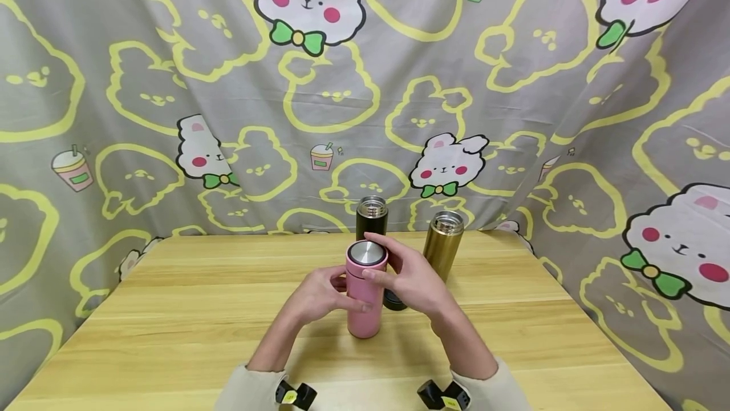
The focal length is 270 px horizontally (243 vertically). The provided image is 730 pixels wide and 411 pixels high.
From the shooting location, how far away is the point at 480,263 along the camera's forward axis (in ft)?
2.185

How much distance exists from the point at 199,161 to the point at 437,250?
572 mm

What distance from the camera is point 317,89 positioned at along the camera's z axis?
549mm

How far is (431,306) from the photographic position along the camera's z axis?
315 mm

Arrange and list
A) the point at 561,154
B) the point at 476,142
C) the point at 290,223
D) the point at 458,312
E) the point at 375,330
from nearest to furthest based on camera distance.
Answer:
the point at 458,312 < the point at 375,330 < the point at 561,154 < the point at 476,142 < the point at 290,223

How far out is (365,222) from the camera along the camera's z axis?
0.536 metres

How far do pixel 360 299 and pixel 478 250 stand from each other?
1.397ft

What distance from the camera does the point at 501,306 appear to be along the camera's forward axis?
55.6 cm

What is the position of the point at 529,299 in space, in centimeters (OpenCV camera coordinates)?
(35.4, 22.2, 57.0)

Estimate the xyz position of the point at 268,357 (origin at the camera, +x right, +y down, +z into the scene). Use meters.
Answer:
(-0.125, 0.216, 0.343)

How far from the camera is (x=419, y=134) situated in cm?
62.2

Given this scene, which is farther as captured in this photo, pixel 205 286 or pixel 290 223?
pixel 290 223

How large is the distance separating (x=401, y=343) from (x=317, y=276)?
8.64 inches

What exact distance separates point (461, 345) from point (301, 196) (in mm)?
524

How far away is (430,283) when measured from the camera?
0.323 metres

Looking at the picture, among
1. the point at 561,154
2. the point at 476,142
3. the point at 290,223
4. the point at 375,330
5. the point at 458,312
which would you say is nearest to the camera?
the point at 458,312

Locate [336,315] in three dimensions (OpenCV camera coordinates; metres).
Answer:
(-0.056, 0.240, 0.528)

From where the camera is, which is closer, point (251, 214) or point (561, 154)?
point (561, 154)

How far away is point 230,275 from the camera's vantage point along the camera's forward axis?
0.597m

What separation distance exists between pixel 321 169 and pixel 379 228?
23.8 centimetres

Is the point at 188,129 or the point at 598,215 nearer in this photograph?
the point at 598,215

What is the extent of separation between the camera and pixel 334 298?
1.297 ft

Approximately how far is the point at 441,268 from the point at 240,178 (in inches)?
19.67
